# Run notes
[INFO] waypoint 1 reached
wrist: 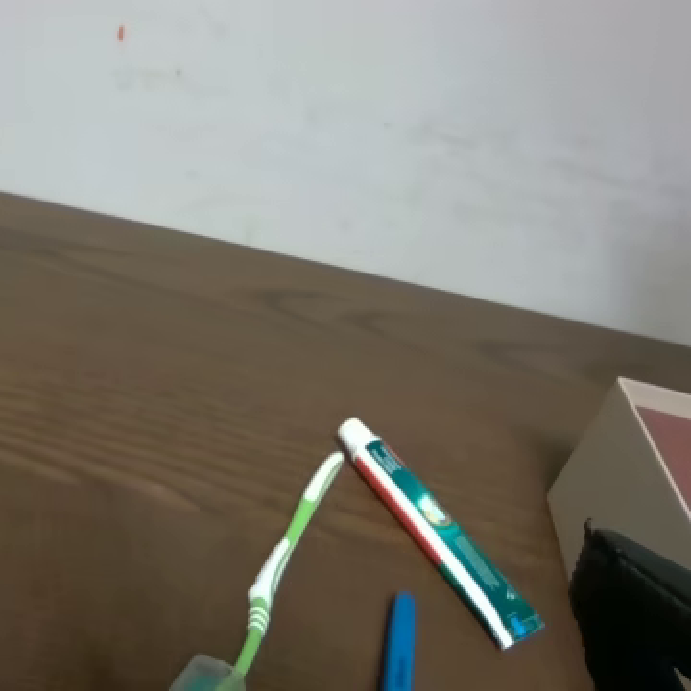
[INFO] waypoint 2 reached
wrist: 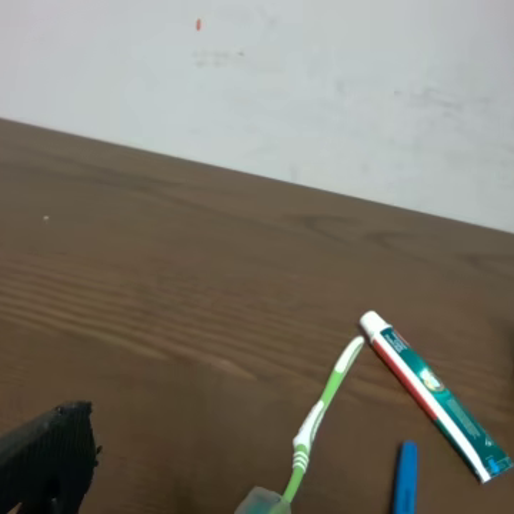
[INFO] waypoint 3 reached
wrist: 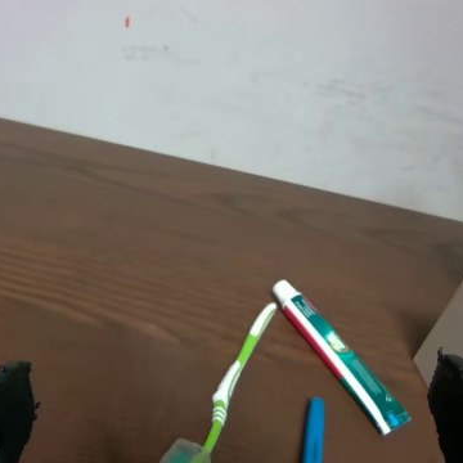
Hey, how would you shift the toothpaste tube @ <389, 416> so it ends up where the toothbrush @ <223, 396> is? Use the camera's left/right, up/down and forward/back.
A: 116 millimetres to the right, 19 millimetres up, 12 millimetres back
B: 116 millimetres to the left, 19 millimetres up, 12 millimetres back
B: 116 millimetres to the left, 19 millimetres up, 12 millimetres back
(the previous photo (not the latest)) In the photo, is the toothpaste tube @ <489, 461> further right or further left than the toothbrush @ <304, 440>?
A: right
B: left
A: right
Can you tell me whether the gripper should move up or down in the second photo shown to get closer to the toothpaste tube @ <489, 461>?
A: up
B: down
B: down
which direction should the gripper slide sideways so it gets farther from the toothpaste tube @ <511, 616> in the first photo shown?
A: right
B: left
B: left
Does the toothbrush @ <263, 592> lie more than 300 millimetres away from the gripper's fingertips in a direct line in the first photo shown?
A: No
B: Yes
A: No
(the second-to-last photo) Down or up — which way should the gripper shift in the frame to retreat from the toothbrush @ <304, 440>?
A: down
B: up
B: up
